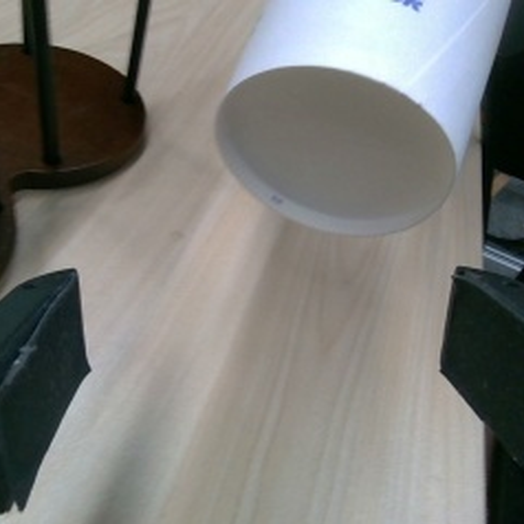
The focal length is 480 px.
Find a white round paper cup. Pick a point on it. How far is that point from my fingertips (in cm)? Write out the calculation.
Where the fingertips would meet: at (259, 296), depth ≈ 11.4 cm
White round paper cup: at (353, 100), depth ≈ 9.3 cm
Ahead = object depth - fingertip depth = 9.3 - 11.4 = -2.1 cm
Right of the fingertips ≈ 1.7 cm
Down from the fingertips ≈ -4.0 cm
Straight-line distance = √(ahead² + right² + down²) = √((-2.1)² + 1.7² + (-4.0)²) = 4.8 cm
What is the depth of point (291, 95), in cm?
9.8
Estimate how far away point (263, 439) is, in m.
0.169
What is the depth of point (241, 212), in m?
0.239
